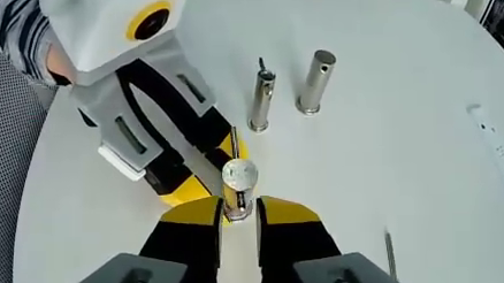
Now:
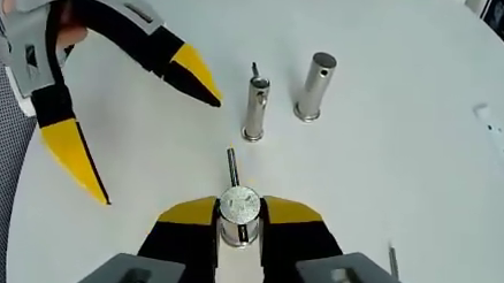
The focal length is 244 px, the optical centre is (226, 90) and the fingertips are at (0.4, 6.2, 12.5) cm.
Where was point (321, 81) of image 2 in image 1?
[322, 77]
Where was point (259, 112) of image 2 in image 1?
[265, 102]
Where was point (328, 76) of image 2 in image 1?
[328, 72]
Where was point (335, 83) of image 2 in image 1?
[334, 79]
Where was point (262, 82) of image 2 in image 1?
[269, 75]
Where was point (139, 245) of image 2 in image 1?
[142, 245]
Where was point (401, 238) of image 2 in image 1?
[395, 227]
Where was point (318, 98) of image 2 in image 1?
[318, 93]
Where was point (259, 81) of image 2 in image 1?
[266, 74]
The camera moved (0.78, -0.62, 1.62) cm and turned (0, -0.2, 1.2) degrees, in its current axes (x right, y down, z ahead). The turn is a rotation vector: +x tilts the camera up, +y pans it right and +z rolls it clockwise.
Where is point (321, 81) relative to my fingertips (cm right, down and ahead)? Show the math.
Same point in image 1: (322, 77)
Lens distortion: small
With the camera's turn undone = (322, 77) rotated by (0, 0.2, -1.2) degrees = (323, 75)
Shift in y = 75 − 81 = -6 px, too small to triangulate
Estimated depth ≈ 18.3 cm
Right of the camera ≈ 7.5 cm
Down from the camera ≈ -0.7 cm
From the fingertips = (right, down, depth) − fingertips = (7.5, -0.7, 18.3) − (0.4, 6.2, 12.5) = (7.1, -6.9, 5.8) cm
Is that point where the fingertips would close? no
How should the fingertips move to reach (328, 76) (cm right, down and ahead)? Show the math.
Same point in image 1: (328, 72)
Lens distortion: small
With the camera's turn undone = (328, 72) rotated by (0, 0.2, -1.2) degrees = (329, 70)
Shift in y = 70 − 76 = -6 px, too small to triangulate
Estimated depth ≈ 17.9 cm
Right of the camera ≈ 8.0 cm
Down from the camera ≈ -1.1 cm
From the fingertips = (right, down, depth) − fingertips = (8.0, -1.1, 17.9) − (0.4, 6.2, 12.5) = (7.6, -7.3, 5.4) cm
Is that point where the fingertips would close? no
